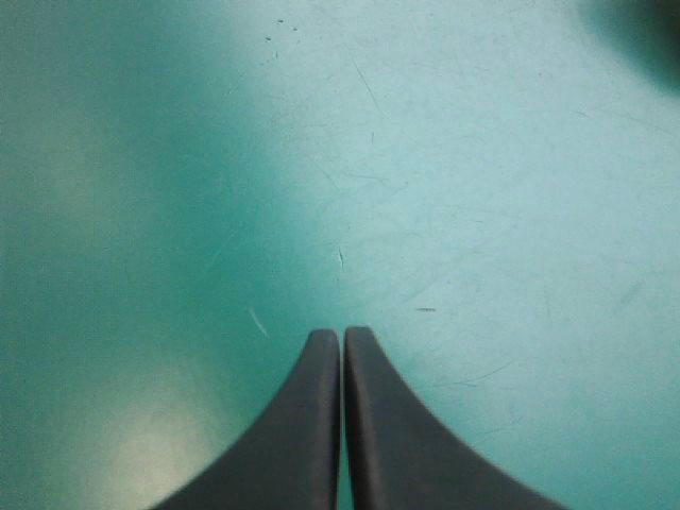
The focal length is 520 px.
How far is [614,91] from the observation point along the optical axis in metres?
0.292

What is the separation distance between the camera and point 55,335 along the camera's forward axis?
0.281 metres

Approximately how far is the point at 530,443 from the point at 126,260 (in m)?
0.226

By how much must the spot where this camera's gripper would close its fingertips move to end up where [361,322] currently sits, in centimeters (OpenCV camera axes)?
(1.2, 1.7, 15.3)

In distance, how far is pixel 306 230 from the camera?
0.286 metres

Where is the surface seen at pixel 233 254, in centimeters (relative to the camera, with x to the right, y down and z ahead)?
(-5.6, 1.4, 28.5)

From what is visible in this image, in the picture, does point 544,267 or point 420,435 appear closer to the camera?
point 420,435

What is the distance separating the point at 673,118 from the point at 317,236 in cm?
20.2

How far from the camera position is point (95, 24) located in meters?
0.319

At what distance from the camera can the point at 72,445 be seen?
0.268 metres

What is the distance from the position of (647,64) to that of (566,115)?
0.179ft

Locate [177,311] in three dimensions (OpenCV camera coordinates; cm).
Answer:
(-8.4, 4.4, 28.0)

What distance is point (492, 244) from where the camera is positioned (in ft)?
0.908

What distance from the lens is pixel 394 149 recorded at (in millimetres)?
294

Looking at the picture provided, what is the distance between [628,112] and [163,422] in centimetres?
29.5

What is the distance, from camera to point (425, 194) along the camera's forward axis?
0.940 feet

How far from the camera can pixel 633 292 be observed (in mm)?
265

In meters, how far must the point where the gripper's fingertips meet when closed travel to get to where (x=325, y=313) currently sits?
0.155

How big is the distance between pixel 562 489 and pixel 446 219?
0.456ft

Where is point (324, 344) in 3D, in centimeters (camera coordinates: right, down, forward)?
(-0.2, 2.3, 10.6)

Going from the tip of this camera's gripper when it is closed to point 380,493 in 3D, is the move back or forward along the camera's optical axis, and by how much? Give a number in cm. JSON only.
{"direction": "back", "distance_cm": 6.0}

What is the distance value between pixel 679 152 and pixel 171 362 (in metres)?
0.289

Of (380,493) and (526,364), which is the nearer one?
(380,493)

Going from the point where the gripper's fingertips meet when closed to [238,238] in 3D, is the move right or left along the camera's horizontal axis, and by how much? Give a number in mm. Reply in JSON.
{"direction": "left", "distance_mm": 55}

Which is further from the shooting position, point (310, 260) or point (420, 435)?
point (310, 260)
